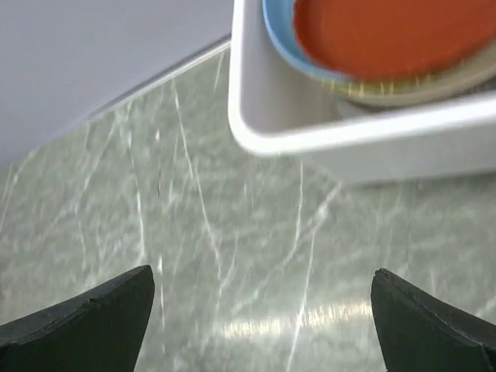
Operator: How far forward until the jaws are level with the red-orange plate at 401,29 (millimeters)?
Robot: 194 mm
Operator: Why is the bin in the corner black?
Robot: The bin is not black; it is white.
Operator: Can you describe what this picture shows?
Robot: A white bin holding round, dish-like items in red-orange, blue and tan sits on a grey marble-patterned surface, with two dark gripper fingers at the bottom edge.
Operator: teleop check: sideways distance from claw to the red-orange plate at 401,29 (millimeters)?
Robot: right: 93 mm
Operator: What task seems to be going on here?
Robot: Possibly handling dishes in a bin
